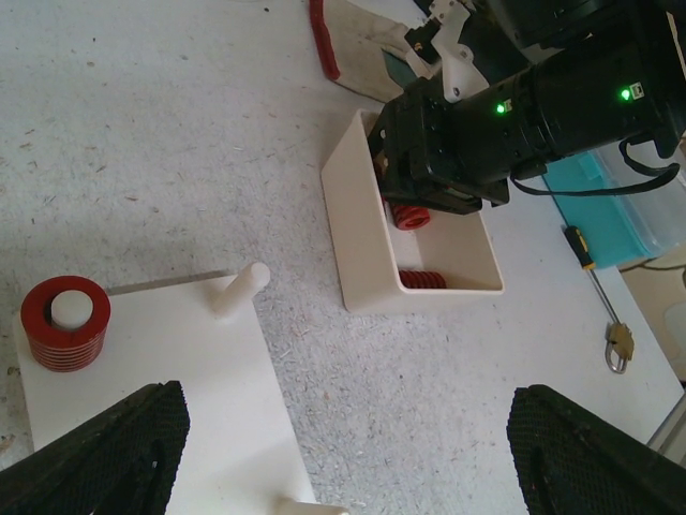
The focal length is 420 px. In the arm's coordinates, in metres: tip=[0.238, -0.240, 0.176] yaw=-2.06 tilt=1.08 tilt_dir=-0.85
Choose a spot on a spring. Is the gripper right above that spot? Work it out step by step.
Spring: pixel (413, 278)
Spot straight below the gripper: (188, 459)
Gap right in the image ≈ 0.144 m
Gap up in the image ≈ 0.137 m
Image right, in the arm's axes = (cos(yaw), sin(yaw)) = (cos(-2.06), sin(-2.06)) = (-0.470, -0.883)
Image up, in the arm's axes = (-sin(yaw), cos(yaw)) = (0.883, -0.470)
Move = gap right × image right + gap up × image up = 0.144 × (-0.470, -0.883) + 0.137 × (0.883, -0.470) = (0.053, -0.192) m
Target = tip + move = (0.238, -0.240) + (0.053, -0.192) = (0.291, -0.432) m
Distance to move = √(0.053² + (-0.192)²) = 0.199 m
Lined up (within 0.02 m)? 0.199 ≥ 0.02, so no
